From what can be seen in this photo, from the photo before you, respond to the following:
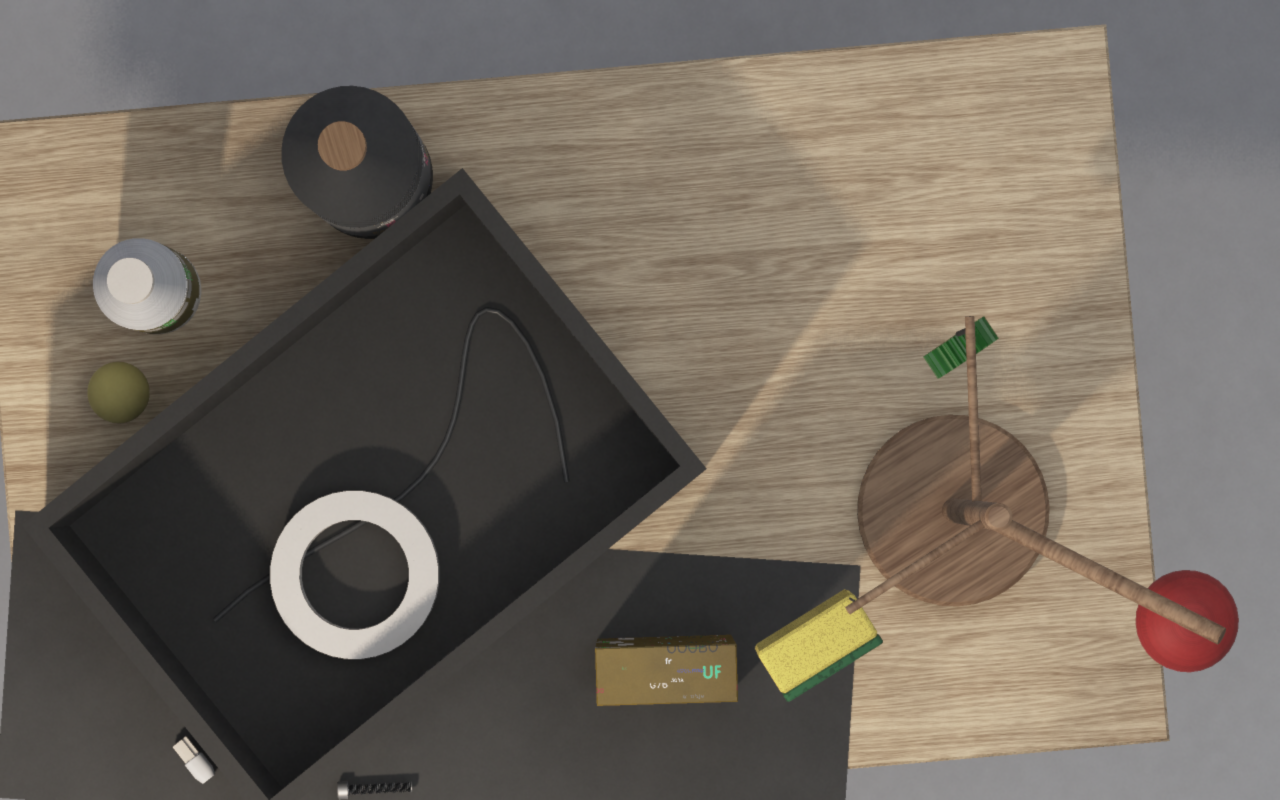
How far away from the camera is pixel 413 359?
126.79 inches

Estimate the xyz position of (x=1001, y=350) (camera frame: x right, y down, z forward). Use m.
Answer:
(0.252, -0.034, 3.224)

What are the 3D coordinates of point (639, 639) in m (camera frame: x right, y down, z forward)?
(0.000, 0.164, 3.180)

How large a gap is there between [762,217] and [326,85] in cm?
90.7

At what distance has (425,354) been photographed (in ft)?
10.566

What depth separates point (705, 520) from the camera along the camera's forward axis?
3.222 metres

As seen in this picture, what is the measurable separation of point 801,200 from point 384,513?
36.3cm

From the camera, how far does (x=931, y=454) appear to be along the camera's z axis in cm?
320.9

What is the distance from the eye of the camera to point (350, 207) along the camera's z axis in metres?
2.977

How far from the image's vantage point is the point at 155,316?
3.091 meters

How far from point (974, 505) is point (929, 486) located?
10.95 inches

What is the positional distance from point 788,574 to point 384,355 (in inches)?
12.58

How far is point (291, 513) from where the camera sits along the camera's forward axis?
10.561 feet

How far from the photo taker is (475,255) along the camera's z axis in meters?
3.222

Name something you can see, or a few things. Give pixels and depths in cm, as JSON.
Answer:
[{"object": "ball", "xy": [118, 392], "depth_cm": 318.1}, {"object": "bottle", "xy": [355, 160], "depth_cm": 291.5}]
